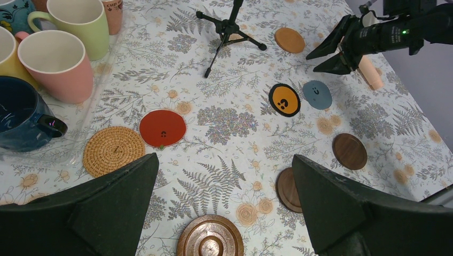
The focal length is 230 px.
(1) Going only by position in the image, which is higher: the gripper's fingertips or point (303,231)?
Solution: The gripper's fingertips.
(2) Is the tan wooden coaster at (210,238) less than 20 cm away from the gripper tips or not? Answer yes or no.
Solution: No.
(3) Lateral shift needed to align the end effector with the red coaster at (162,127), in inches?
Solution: Left 4.8 in.
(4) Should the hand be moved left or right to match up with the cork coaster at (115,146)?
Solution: Left.
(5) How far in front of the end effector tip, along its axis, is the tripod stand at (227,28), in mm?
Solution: 416 mm.
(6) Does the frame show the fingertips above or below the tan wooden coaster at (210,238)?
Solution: Above.
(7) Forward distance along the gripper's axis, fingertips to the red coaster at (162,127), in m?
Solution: 0.203 m.
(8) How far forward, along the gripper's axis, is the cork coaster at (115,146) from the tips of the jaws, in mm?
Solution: 153 mm.
